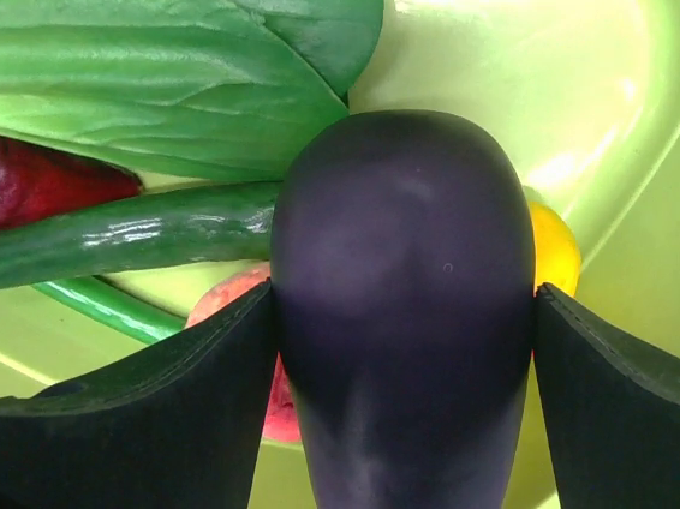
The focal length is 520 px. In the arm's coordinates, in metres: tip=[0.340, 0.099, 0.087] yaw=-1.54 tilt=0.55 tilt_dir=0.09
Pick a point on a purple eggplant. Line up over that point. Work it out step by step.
Purple eggplant: pixel (401, 234)
Spot straight below the gripper: (406, 292)
Error right in the picture ≈ 0.001 m
Error up in the picture ≈ 0.029 m
Picture right, in the arm's axes = (cos(yaw), sin(yaw)) = (cos(-1.54), sin(-1.54)) = (0.031, -1.000)
Picture up, in the arm's axes = (-sin(yaw), cos(yaw)) = (1.000, 0.031)
Move = error right · picture right + error up · picture up = 0.001 · (0.031, -1.000) + 0.029 · (1.000, 0.031) = (0.029, 0.000) m
New position = tip + move = (0.340, 0.099) + (0.029, 0.000) = (0.369, 0.099) m
Distance to move = √(0.029² + 0.000²) = 0.029 m
Lined up before moving (within 0.02 m)? 0.029 ≥ 0.02, so no
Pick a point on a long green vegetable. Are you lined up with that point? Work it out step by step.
Long green vegetable: pixel (108, 239)
Spot straight below the gripper: (406, 292)
Error right in the picture ≈ -0.101 m
Error up in the picture ≈ 0.006 m
Picture right, in the arm's axes = (cos(yaw), sin(yaw)) = (cos(-1.54), sin(-1.54)) = (0.031, -1.000)
Picture up, in the arm's axes = (-sin(yaw), cos(yaw)) = (1.000, 0.031)
Move = error right · picture right + error up · picture up = -0.101 · (0.031, -1.000) + 0.006 · (1.000, 0.031) = (0.003, 0.101) m
New position = tip + move = (0.340, 0.099) + (0.003, 0.101) = (0.343, 0.200) m
Distance to move = √(0.003² + 0.101²) = 0.101 m
Lined up (within 0.02 m)? 0.101 ≥ 0.02, so no
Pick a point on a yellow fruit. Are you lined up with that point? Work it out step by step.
Yellow fruit: pixel (555, 247)
Spot straight below the gripper: (406, 292)
Error right in the picture ≈ 0.050 m
Error up in the picture ≈ 0.001 m
Picture right, in the arm's axes = (cos(yaw), sin(yaw)) = (cos(-1.54), sin(-1.54)) = (0.031, -1.000)
Picture up, in the arm's axes = (-sin(yaw), cos(yaw)) = (1.000, 0.031)
Move = error right · picture right + error up · picture up = 0.050 · (0.031, -1.000) + 0.001 · (1.000, 0.031) = (0.003, -0.050) m
New position = tip + move = (0.340, 0.099) + (0.003, -0.050) = (0.343, 0.049) m
Distance to move = √(0.003² + (-0.050)²) = 0.050 m
Lined up (within 0.02 m)? 0.050 ≥ 0.02, so no
